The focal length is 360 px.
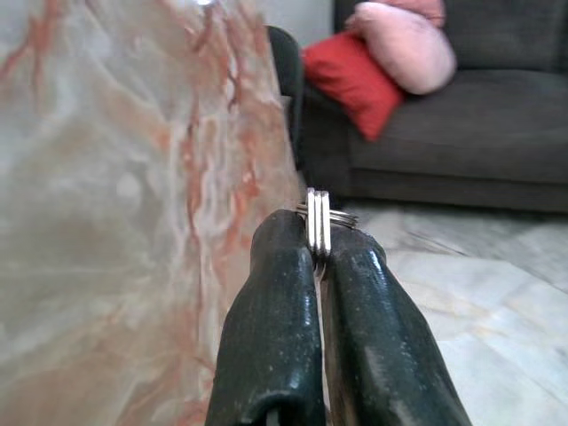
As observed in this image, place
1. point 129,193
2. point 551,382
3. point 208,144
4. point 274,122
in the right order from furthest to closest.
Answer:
point 551,382
point 274,122
point 208,144
point 129,193

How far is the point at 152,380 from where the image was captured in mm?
301

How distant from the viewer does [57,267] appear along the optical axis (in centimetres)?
21.9

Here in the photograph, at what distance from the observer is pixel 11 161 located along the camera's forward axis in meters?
0.194

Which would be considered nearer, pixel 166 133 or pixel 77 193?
pixel 77 193

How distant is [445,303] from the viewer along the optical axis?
3.413ft

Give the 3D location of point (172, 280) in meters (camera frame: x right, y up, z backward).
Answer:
(-0.104, -0.064, -0.326)

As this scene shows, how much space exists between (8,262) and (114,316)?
0.089 m

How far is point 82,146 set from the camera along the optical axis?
0.773 feet

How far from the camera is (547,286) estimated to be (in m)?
1.040

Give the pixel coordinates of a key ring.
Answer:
(319,222)

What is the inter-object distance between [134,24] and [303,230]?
0.274 m

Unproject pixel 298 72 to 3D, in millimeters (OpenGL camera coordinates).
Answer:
(28, 360, -945)

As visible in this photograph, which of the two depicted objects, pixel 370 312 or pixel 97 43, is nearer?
pixel 370 312

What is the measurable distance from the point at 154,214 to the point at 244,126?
205 mm

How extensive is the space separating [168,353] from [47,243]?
0.517ft

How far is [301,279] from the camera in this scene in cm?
6.5

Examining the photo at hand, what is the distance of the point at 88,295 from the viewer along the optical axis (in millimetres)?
240
